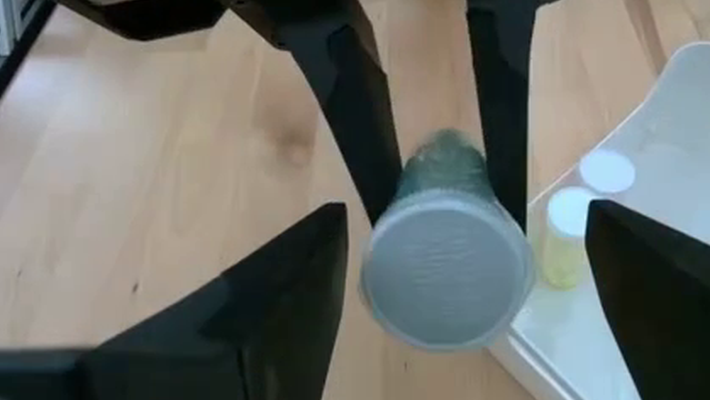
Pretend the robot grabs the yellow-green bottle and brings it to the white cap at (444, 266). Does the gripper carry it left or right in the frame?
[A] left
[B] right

A

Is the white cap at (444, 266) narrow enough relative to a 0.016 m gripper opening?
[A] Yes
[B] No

B

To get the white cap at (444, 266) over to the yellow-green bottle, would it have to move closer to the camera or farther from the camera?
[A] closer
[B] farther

B

